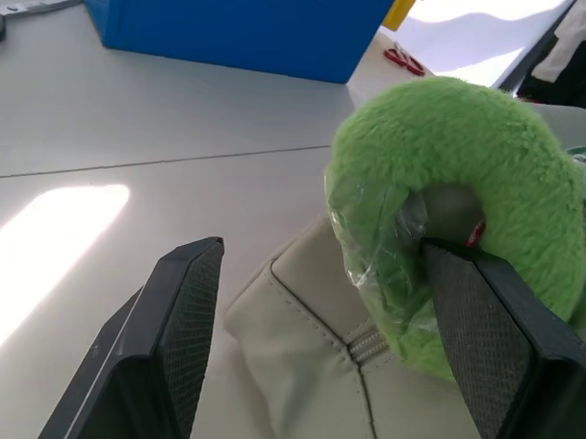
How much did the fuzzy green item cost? I can't tell its price from a photo.
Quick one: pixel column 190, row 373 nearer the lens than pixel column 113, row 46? yep
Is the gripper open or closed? It is open.
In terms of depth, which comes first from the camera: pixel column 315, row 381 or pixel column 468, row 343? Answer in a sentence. I'd say pixel column 468, row 343.
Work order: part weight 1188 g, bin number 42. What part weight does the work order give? 1188 g
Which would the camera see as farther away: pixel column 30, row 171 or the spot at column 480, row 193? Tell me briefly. Farther: pixel column 30, row 171
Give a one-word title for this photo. Fuzzy
